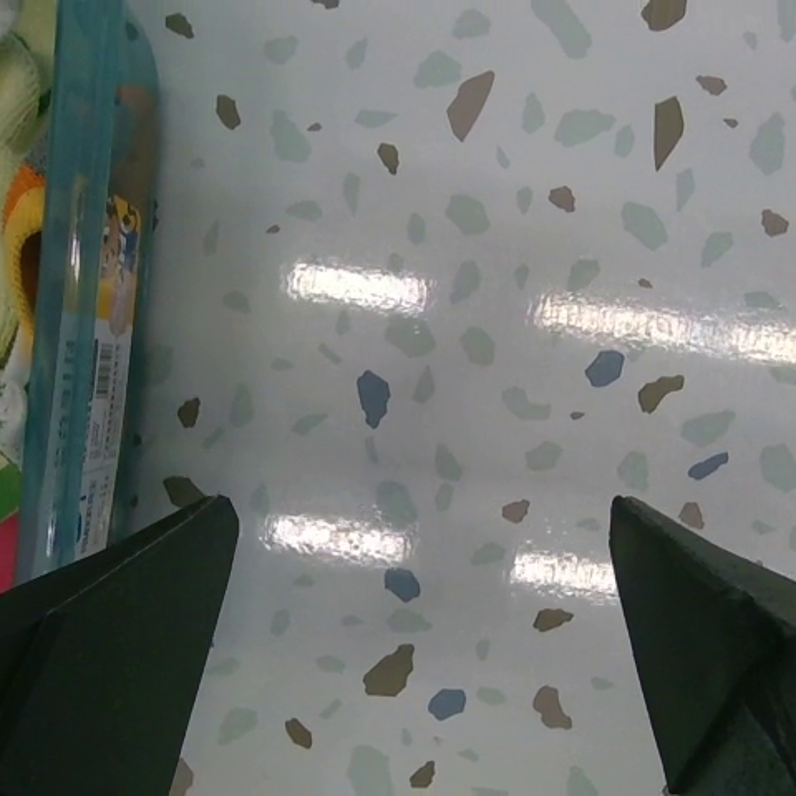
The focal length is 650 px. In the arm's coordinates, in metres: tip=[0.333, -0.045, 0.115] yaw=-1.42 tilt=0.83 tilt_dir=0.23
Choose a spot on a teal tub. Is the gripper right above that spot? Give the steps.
Teal tub: at (78, 332)
Going straight down, the gripper lands at: (451, 463)
Offset right in the image ≈ -0.096 m
Offset up in the image ≈ 0.042 m
Image right, in the arm's axes = (cos(yaw), sin(yaw)) = (cos(-1.42), sin(-1.42)) = (0.150, -0.989)
Image up, in the arm's axes = (-sin(yaw), cos(yaw)) = (0.989, 0.150)
Move = offset right × image right + offset up × image up = -0.096 × (0.150, -0.989) + 0.042 × (0.989, 0.150) = (0.027, 0.101) m
Target = tip + move = (0.333, -0.045) + (0.027, 0.101) = (0.360, 0.056) m
Distance to move = √(0.027² + 0.101²) = 0.105 m
Lined up (within 0.02 m)? 0.105 ≥ 0.02, so no
